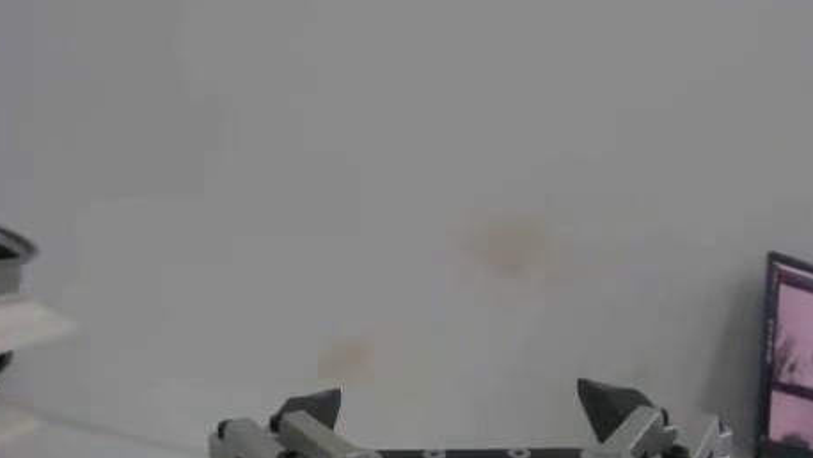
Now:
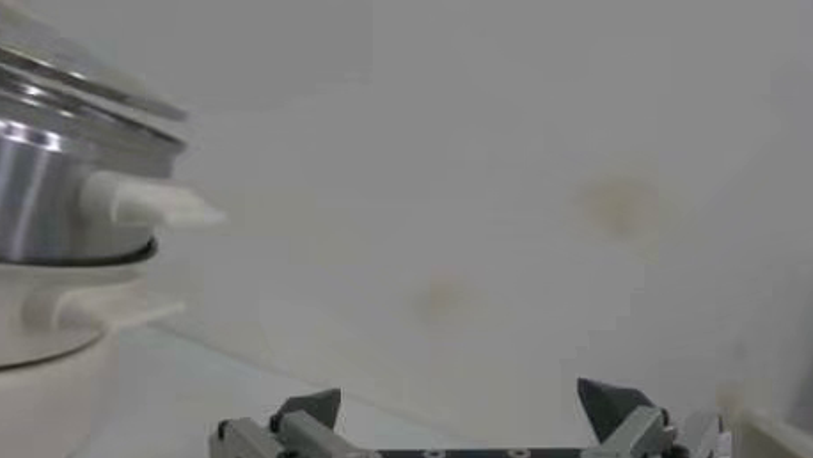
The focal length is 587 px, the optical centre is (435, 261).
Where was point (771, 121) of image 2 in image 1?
[643, 155]
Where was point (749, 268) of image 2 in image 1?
[640, 295]
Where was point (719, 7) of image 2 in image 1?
[583, 54]
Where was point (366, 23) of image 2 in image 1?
[242, 93]
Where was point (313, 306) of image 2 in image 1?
[214, 378]
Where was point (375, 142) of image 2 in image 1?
[262, 209]
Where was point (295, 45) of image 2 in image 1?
[172, 119]
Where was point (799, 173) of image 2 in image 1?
[675, 201]
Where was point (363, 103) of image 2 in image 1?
[246, 172]
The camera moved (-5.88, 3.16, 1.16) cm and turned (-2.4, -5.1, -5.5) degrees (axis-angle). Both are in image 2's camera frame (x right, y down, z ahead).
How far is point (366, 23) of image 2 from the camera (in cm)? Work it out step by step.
In image 1: (242, 93)
Lens distortion: small
Corrected for the turn = (242, 93) rotated by (2.4, 5.1, 5.5) degrees = (314, 55)
Disparity in x = 314 - 366 = -52 px
Pixels from centre = 314 - 435 = -121 px
Depth = (focal length · move right - pixels from centre · move ahead) / disparity = (587 · (-5.88) - (-121) · 1.16) / (-52) = (-3451.56 - (-140.36)) / (-52) = -3311.2 / (-52) = 63.7 cm
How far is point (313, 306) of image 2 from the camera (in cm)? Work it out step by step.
In image 1: (214, 378)
Lens distortion: small
Corrected for the turn = (214, 378) rotated by (2.4, 5.1, 5.5) degrees = (264, 331)
Disparity in x = 264 - 313 = -49 px
Pixels from centre = 264 - 435 = -171 px
Depth = (focal length · move right - pixels from centre · move ahead) / disparity = (587 · (-5.88) - (-171) · 1.16) / (-49) = (-3451.56 - (-198.36)) / (-49) = -3253.2 / (-49) = 66.4 cm
